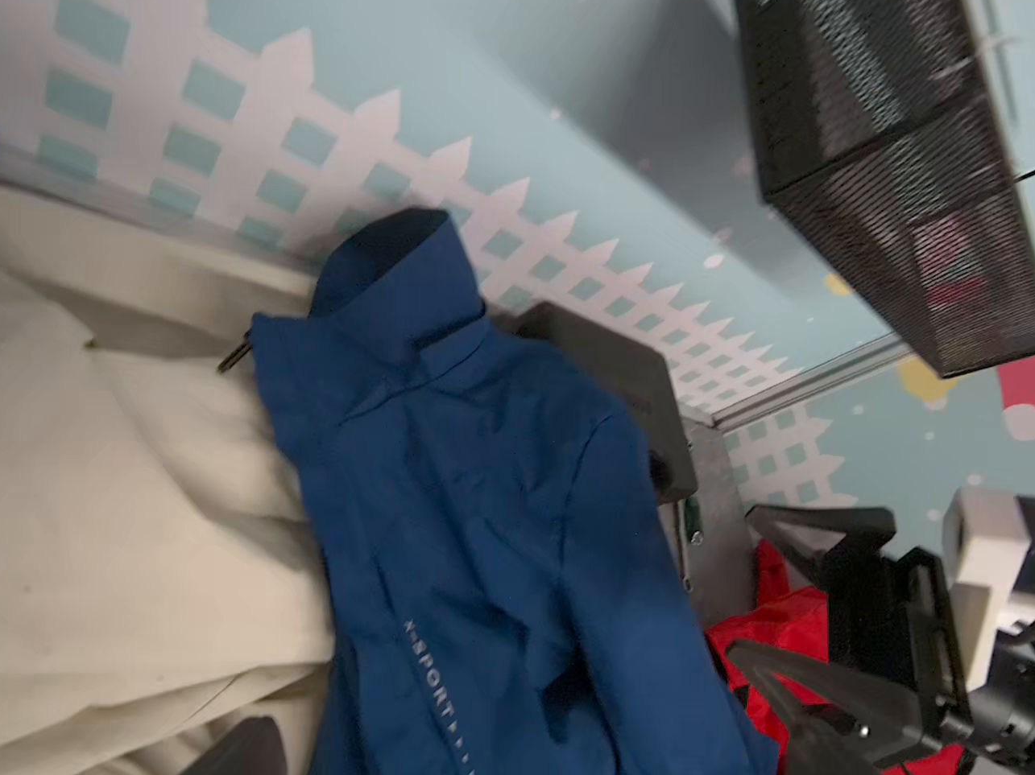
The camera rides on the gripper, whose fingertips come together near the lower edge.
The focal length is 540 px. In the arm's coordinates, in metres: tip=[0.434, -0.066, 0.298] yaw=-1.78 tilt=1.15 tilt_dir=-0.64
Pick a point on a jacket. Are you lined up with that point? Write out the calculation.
Jacket: at (488, 563)
Where the gripper would land, going straight down: (184, 761)
Error right in the image ≈ 0.139 m
Error up in the image ≈ 0.106 m
Image right, in the arm's axes = (cos(yaw), sin(yaw)) = (cos(-1.78), sin(-1.78)) = (-0.208, -0.978)
Image up, in the arm's axes = (-sin(yaw), cos(yaw)) = (0.978, -0.208)
Move = error right × image right + error up × image up = 0.139 × (-0.208, -0.978) + 0.106 × (0.978, -0.208) = (0.075, -0.158) m
Target = tip + move = (0.434, -0.066) + (0.075, -0.158) = (0.509, -0.224) m
Distance to move = √(0.075² + (-0.158)²) = 0.175 m
Lined up (within 0.02 m)? 0.175 ≥ 0.02, so no
